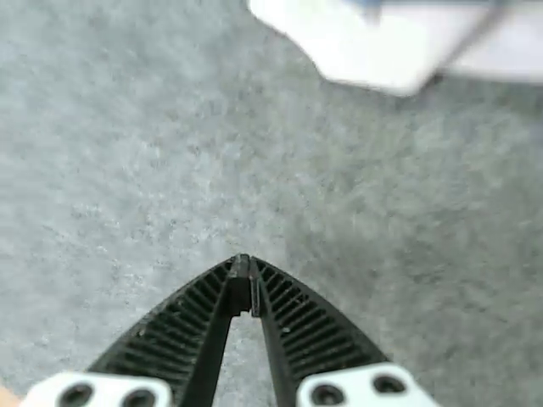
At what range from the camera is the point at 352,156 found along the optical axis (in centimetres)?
12.7

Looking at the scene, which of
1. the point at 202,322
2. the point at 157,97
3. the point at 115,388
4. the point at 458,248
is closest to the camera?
the point at 115,388

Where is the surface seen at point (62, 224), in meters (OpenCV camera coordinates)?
(-0.082, 0.010, 0.159)

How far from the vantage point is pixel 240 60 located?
133 mm

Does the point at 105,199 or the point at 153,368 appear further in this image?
the point at 105,199

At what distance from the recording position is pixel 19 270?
0.167m

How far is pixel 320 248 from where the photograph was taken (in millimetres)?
132

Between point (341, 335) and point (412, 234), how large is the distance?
50 mm

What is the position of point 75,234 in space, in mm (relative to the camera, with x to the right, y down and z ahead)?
(-76, 14, 158)

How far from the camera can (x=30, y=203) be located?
163 millimetres

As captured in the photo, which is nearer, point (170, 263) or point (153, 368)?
point (153, 368)

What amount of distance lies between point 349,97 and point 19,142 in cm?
13.5

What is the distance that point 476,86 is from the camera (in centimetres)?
11.5

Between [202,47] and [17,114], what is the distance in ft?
0.283

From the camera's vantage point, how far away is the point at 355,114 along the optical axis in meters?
0.125

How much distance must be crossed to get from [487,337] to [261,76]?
0.111 m

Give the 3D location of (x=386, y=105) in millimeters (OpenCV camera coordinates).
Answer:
(39, -30, 122)

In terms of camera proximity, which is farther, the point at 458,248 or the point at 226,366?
the point at 226,366

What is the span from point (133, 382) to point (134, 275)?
0.083 metres

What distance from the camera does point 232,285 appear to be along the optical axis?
115 millimetres

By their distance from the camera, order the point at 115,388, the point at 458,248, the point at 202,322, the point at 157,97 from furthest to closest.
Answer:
the point at 157,97, the point at 458,248, the point at 202,322, the point at 115,388

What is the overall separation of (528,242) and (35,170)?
181 millimetres

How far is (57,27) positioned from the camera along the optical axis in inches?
6.04
